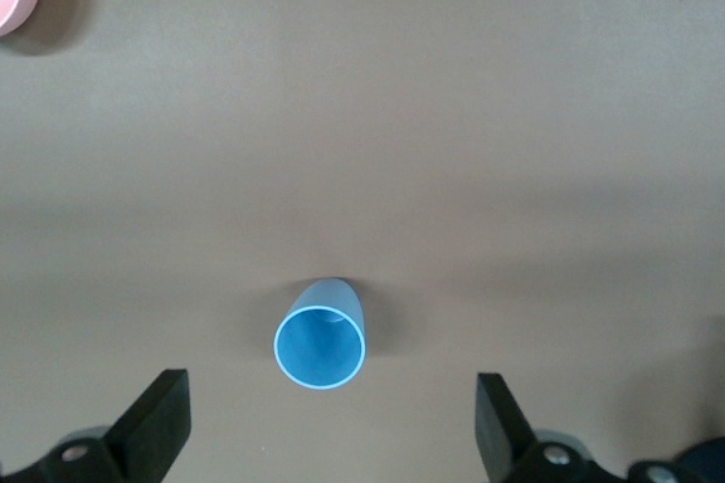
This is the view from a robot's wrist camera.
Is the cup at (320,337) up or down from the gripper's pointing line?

Down

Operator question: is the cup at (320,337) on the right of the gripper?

No

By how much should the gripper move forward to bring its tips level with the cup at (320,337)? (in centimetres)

32 cm

